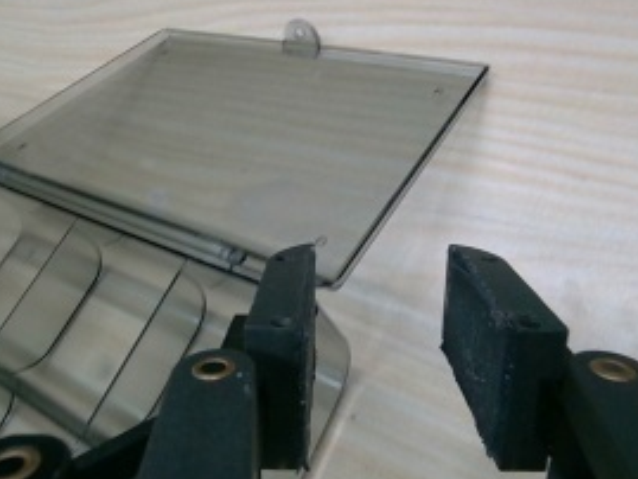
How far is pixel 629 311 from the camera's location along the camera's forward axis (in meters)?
0.145

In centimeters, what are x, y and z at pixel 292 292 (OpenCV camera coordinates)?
(-0.4, 0.9, 8.6)

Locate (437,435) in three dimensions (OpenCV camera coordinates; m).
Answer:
(0.034, 0.057, 0.146)

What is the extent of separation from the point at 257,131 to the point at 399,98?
0.064 metres

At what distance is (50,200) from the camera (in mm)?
181

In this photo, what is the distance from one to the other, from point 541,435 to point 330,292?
11.0 cm

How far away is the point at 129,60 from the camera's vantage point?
0.958 feet

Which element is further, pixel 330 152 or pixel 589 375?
pixel 330 152

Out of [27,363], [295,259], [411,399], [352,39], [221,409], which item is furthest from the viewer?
[352,39]

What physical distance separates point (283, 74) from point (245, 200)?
7.0 cm

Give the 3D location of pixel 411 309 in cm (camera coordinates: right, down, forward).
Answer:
(3.0, 2.3, 16.7)

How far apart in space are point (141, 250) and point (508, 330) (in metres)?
0.176

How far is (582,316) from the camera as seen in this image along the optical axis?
149 mm

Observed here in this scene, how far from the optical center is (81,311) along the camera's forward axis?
0.212 meters

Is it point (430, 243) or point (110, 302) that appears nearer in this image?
point (430, 243)

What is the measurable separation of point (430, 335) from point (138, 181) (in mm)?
153

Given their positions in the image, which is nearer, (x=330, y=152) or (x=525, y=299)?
(x=525, y=299)

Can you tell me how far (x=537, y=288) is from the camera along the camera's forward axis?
6.19 inches

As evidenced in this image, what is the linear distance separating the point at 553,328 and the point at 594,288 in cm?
9.4

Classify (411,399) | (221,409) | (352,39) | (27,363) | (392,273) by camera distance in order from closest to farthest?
1. (221,409)
2. (411,399)
3. (392,273)
4. (27,363)
5. (352,39)

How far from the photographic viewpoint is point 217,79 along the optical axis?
25.8 centimetres

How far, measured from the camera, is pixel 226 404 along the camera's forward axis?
0.208ft

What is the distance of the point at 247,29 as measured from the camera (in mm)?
270
